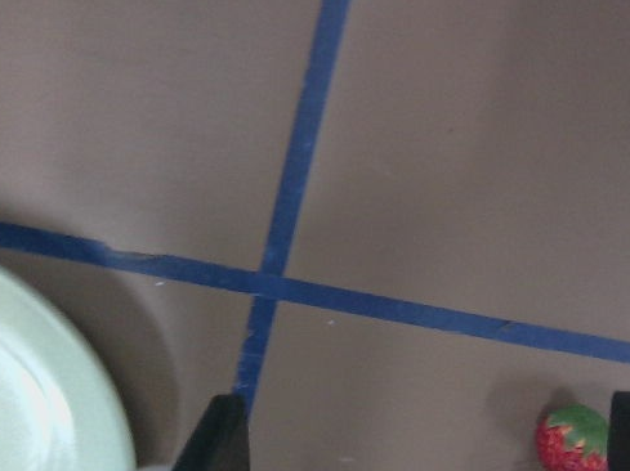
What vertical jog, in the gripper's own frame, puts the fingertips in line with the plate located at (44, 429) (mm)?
42 mm down.

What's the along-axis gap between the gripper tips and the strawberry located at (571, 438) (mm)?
About 81 mm.

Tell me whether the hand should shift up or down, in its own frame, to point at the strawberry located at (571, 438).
Down.

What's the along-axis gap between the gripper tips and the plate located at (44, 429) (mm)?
About 67 mm.

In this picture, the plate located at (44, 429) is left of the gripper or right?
Left.

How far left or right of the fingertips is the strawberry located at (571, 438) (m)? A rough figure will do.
0.06 m to the right.

